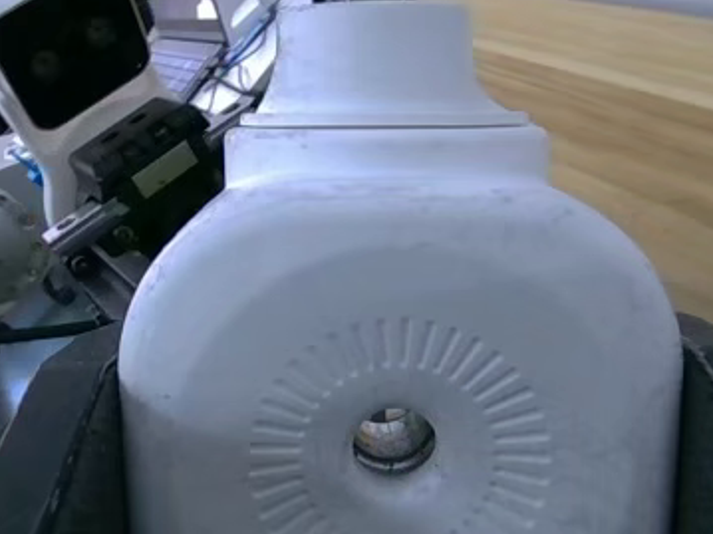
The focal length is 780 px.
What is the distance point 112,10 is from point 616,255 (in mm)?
163

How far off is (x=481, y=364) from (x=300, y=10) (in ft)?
0.134

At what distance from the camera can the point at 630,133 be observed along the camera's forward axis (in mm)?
411

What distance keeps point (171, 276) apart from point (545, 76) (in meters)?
0.449

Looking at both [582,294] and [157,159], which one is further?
[157,159]

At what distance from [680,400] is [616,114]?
0.375 meters

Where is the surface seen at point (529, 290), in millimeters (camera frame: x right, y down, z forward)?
(16, 2, 74)

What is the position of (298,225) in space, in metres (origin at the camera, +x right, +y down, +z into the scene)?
(-0.005, -0.004, 0.073)

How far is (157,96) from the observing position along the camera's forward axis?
217 millimetres

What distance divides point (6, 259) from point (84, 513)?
253 millimetres

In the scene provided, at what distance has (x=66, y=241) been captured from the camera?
202mm

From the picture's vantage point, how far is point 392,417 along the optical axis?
0.268ft

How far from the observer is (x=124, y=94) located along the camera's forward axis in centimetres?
21.0

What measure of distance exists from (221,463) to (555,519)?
33 mm

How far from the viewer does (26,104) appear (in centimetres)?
19.4

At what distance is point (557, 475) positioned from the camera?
77 mm

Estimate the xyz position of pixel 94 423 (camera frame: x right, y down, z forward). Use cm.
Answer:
(-2.5, 1.5, 7.4)

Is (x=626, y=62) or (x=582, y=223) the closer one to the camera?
(x=582, y=223)

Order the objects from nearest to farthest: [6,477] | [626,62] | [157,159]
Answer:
[6,477] < [157,159] < [626,62]

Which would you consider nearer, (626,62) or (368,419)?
(368,419)

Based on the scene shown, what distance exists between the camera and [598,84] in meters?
0.450

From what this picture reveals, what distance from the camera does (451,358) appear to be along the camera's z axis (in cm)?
7.5

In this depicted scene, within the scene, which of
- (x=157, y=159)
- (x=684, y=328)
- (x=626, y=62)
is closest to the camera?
(x=684, y=328)
